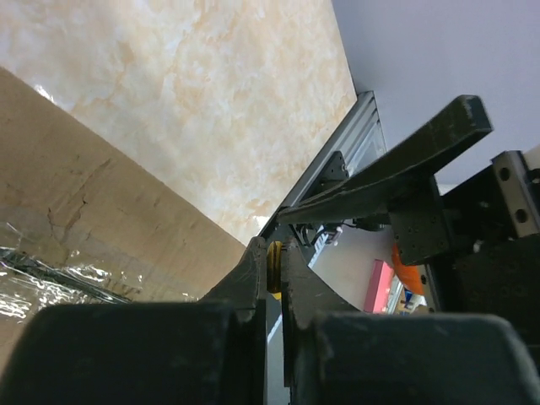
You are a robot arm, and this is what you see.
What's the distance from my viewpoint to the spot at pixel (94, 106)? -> Its depth is about 29.2 cm.
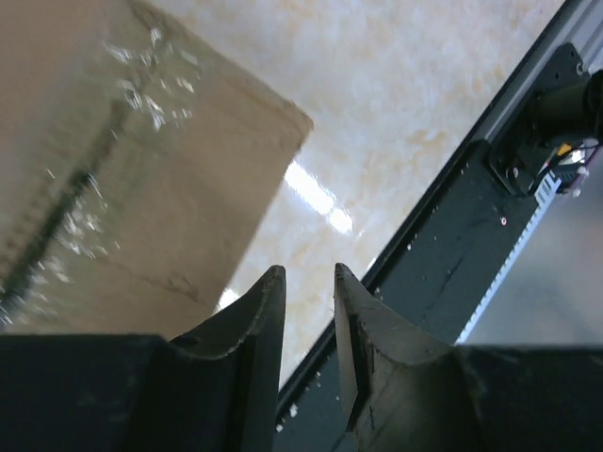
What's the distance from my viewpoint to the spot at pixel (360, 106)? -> Its depth is about 33.4 cm.
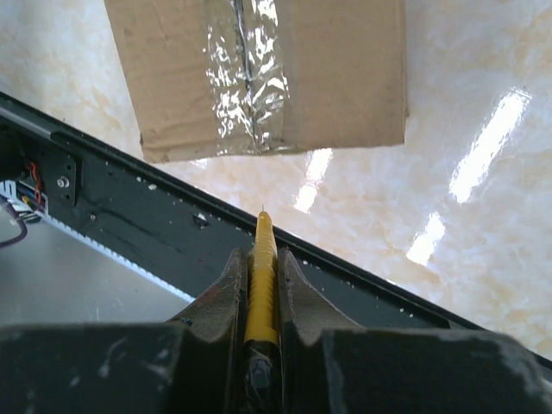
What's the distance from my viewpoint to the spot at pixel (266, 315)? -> Its depth is about 9.9 cm.
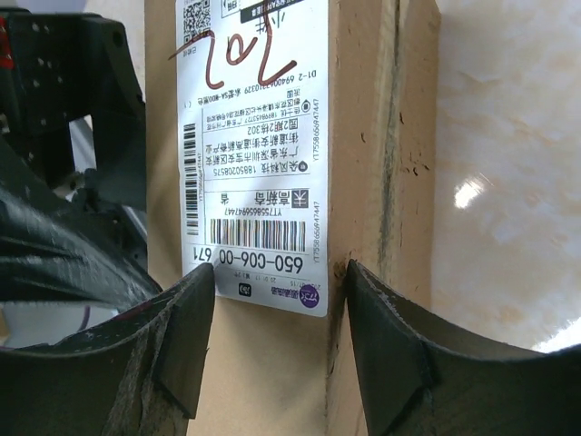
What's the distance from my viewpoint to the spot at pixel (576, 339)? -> Its depth is about 21.8 cm.
